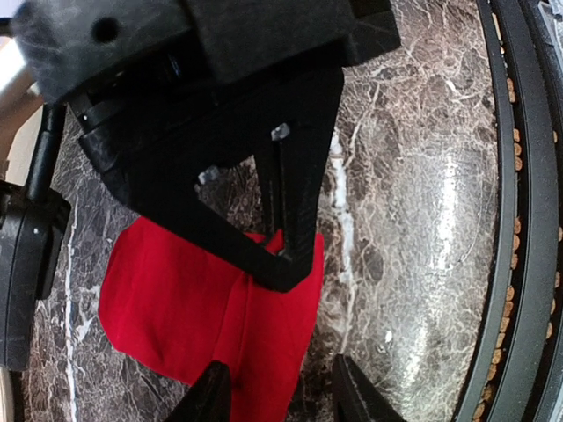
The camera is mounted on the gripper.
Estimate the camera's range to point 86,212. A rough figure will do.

The camera is 17 cm from point 86,212.

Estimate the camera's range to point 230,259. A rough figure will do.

The camera is 9 cm from point 230,259.

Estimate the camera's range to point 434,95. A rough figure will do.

The camera is 14 cm from point 434,95.

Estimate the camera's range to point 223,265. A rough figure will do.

The camera is 14 cm from point 223,265.

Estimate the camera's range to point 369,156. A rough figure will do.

The camera is 14 cm from point 369,156.

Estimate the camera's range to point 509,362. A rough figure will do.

The camera is 10 cm from point 509,362.

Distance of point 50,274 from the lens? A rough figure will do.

Depth: 6 cm.

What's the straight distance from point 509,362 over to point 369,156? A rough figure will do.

I get 12 cm.

